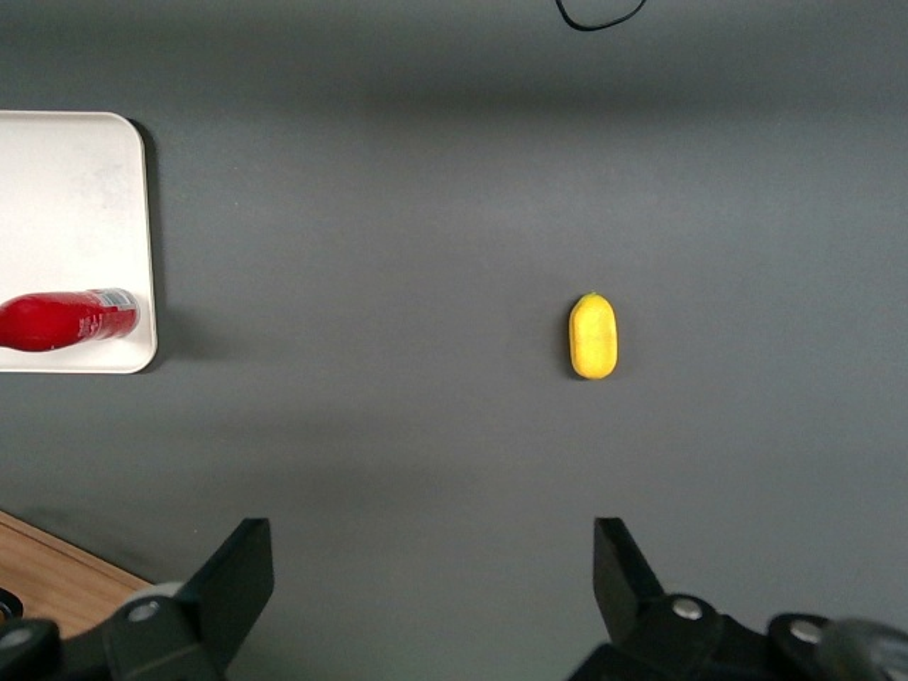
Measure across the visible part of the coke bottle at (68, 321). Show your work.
Physical size ≈ 4.8 cm
Edges: (67, 292), (70, 345)
Apparent size = √((70 - 67)² + (345 - 292)²) = 53 px
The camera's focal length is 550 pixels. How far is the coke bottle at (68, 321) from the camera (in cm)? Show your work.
Distance = focal length × physical size / apparent size = 550 × 4.8 / 53 = 49.8 cm
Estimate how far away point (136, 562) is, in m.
0.617
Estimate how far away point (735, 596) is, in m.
0.630
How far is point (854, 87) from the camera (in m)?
0.555
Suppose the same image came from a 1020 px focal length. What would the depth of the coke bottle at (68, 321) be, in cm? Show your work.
Distance = focal length × physical size / apparent size = 1020 × 4.8 / 53 = 92.4 cm
